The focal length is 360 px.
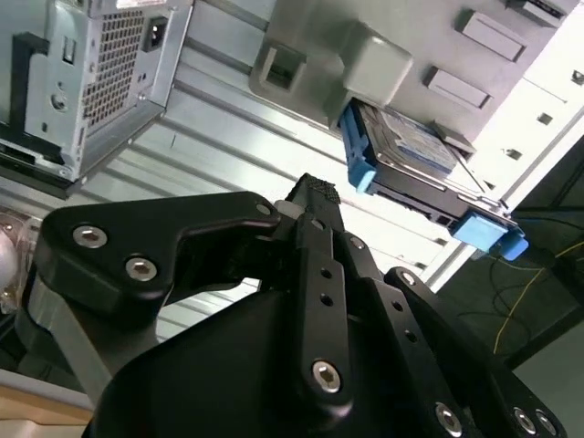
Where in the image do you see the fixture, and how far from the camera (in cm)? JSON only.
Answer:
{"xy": [365, 55], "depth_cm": 18.2}

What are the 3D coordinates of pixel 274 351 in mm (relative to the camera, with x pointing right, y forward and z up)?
(-3, 75, -28)

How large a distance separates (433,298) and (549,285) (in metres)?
1.776

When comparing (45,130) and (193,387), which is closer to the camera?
(193,387)

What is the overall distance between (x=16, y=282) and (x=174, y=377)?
536 mm

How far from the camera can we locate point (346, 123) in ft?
0.922

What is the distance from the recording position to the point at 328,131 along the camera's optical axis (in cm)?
35.4

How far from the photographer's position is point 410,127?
301mm

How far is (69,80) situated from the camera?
6.70 inches

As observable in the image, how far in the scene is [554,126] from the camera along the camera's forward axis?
0.342 metres

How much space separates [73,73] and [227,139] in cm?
19.8

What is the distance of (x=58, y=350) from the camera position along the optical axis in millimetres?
79

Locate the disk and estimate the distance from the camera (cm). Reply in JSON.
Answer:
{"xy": [411, 145], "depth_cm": 25.1}

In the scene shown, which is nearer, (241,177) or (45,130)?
(45,130)

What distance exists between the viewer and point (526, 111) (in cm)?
33.6

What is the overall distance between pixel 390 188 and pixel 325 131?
15.9 cm

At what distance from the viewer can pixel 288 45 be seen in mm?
309

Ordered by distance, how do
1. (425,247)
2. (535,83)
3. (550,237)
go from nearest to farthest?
(535,83) < (425,247) < (550,237)

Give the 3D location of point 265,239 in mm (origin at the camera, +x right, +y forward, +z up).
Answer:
(-8, 110, -7)
